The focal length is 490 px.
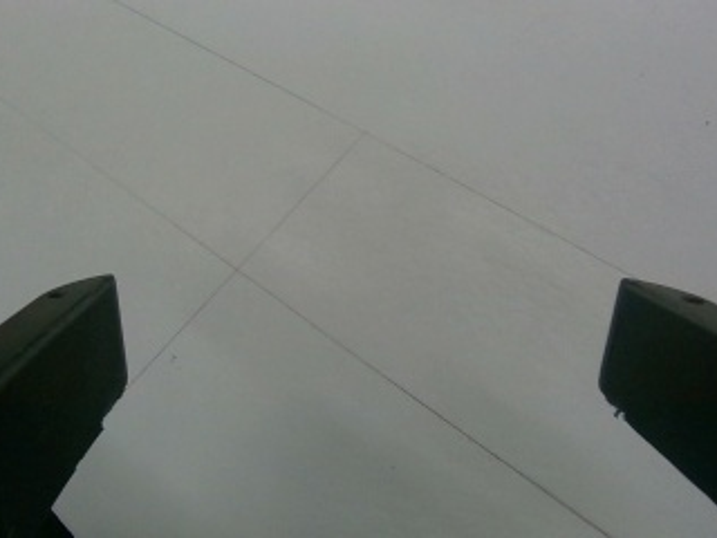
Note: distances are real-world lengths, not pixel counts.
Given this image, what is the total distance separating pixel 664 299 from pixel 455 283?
0.121 meters

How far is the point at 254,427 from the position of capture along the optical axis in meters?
0.176

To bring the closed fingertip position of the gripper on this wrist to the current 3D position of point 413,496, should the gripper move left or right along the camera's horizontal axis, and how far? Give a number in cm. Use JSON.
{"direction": "right", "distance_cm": 2.0}

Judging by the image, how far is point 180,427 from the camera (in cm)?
17.5

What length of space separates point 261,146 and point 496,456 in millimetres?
168

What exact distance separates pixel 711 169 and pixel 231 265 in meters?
0.217

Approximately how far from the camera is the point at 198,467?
169 millimetres

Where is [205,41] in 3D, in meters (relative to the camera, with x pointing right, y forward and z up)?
(-0.087, 0.267, 0.128)

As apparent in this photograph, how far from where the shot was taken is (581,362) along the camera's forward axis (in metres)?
0.189

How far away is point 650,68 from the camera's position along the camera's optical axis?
0.850 feet

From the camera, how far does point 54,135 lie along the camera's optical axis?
236 millimetres

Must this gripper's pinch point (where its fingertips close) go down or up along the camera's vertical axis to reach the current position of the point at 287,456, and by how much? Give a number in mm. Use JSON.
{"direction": "down", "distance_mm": 60}

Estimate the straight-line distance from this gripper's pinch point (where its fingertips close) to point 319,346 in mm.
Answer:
82

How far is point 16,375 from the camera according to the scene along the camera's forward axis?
0.056 metres

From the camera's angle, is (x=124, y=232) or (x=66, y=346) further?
(x=124, y=232)

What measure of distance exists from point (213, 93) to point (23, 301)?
0.450 feet

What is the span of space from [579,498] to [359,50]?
229 mm

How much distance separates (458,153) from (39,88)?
22.7 centimetres

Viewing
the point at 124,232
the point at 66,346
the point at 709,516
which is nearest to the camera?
the point at 66,346

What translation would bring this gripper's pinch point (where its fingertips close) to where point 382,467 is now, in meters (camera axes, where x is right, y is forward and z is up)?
(0.009, 0.058, -0.063)

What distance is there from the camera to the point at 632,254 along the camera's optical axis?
0.690 feet

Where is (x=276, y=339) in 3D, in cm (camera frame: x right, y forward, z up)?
(-3.3, 19.1, -2.8)

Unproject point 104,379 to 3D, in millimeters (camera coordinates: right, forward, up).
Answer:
(-43, 79, -19)

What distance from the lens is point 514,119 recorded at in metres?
0.243

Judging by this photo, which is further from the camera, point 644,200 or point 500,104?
point 500,104

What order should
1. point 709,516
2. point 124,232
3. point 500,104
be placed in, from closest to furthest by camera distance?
1. point 709,516
2. point 124,232
3. point 500,104

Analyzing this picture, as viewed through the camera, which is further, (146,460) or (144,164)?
(144,164)
